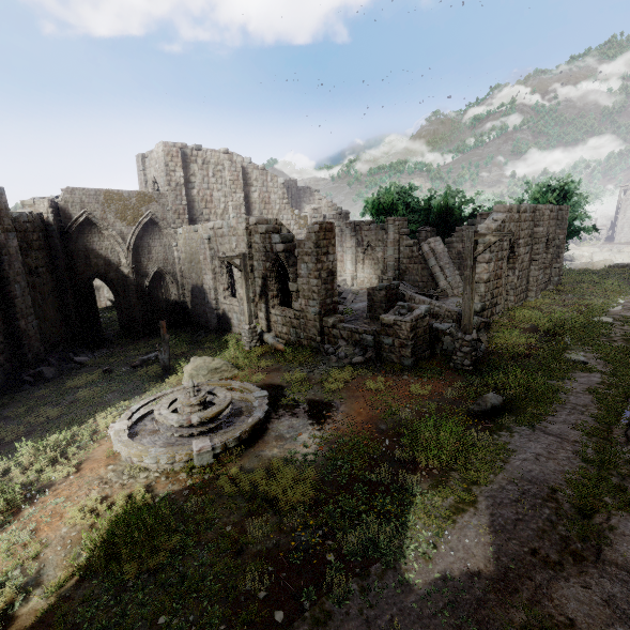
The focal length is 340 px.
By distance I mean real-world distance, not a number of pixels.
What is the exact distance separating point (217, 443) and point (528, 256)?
21.2 metres

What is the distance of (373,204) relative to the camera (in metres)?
43.9

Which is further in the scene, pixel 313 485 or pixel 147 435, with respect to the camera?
pixel 147 435

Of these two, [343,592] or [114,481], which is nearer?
[343,592]

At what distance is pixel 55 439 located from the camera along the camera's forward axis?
924cm

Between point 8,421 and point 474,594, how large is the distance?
568 inches

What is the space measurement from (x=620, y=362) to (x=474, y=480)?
355 inches

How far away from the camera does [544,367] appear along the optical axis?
38.7 ft

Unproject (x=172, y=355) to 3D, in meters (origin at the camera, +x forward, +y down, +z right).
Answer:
(17.83, 2.11, -7.44)

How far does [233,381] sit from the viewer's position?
11.6m

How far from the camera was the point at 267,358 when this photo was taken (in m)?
15.3

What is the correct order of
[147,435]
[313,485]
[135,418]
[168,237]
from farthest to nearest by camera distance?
[168,237]
[135,418]
[147,435]
[313,485]

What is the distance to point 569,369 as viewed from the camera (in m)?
11.5

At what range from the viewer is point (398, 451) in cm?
778

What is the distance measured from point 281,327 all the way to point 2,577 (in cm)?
1366

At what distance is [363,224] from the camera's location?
3068 centimetres

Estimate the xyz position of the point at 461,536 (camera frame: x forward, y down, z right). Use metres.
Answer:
(5.67, 3.65, 2.41)

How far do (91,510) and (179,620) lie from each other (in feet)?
10.9

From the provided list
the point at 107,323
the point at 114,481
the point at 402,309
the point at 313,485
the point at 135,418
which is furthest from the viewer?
the point at 107,323

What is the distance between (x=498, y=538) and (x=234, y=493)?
4.84m

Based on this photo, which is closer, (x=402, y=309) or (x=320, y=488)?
(x=320, y=488)

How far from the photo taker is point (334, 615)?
15.4 ft

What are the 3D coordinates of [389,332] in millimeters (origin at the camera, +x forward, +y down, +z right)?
(12853, 634, 2801)
